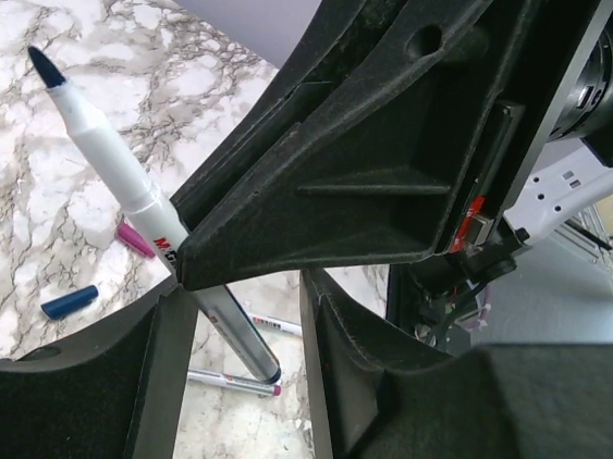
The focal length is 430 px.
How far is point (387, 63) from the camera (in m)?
0.100
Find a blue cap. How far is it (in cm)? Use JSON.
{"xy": [62, 307], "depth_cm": 32.5}
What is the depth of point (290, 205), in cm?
11.0
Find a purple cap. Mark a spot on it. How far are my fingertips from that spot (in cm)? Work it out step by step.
Where the fingertips would meet: pixel (247, 274), depth ≈ 14.9 cm
Purple cap: pixel (130, 239), depth ≈ 38.4 cm
Forward = object depth - fingertip depth = 38.4 - 14.9 = 23.5 cm
Right of the fingertips ≈ -11.8 cm
Down from the fingertips ≈ -0.2 cm
Total distance = √(forward² + right² + down²) = √(23.5² + (-11.8)² + (-0.2)²) = 26.3 cm
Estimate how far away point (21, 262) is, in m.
0.338
